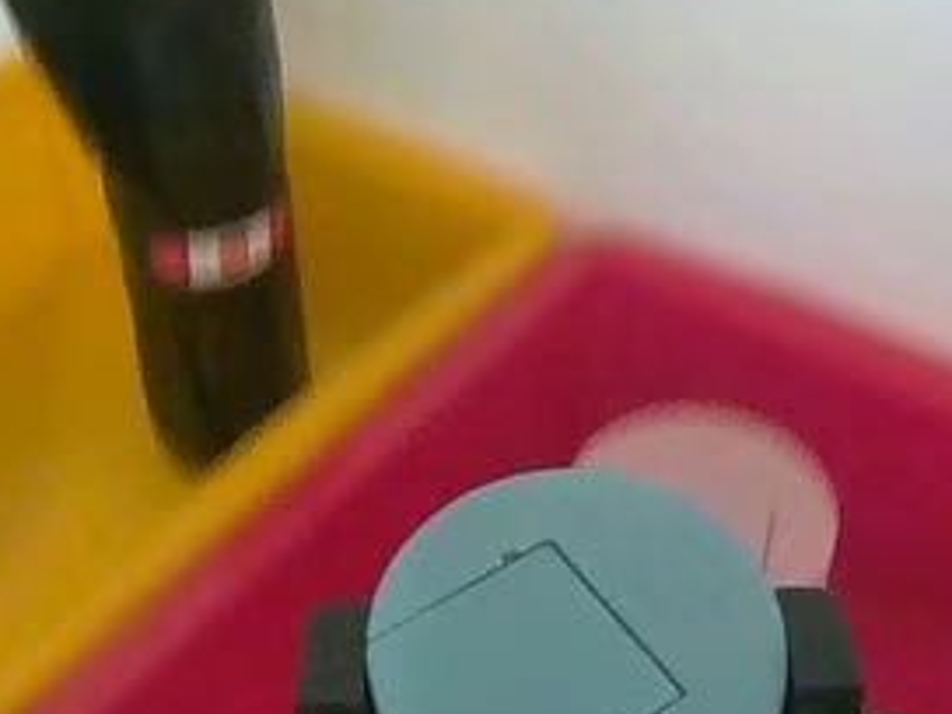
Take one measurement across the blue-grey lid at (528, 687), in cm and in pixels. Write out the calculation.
Actual size ~ 4.5 cm
Edges: (372, 687), (782, 687)
Size in pixels = 782 - 372 = 410 px
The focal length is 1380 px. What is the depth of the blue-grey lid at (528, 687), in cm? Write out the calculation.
Depth = focal length * actual size / size in pixels = 1380 * 4.5 / 410 = 15.1 cm
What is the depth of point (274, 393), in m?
0.345
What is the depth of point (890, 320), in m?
0.308
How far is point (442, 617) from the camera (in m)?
0.156
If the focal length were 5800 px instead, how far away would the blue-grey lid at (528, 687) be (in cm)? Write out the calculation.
Depth = focal length * actual size / size in pixels = 5800 * 4.5 / 410 = 63.7 cm
